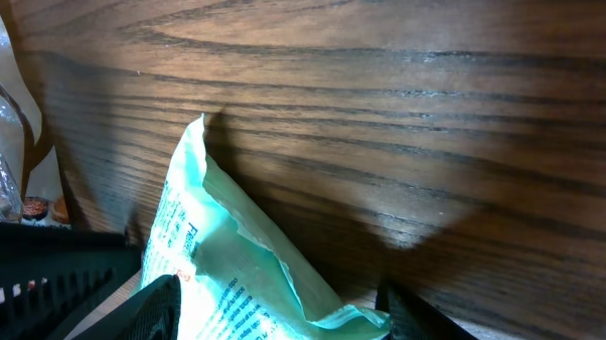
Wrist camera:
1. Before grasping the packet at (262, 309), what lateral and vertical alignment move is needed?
Adjust 0.2 inches to the left and 0.1 inches down.
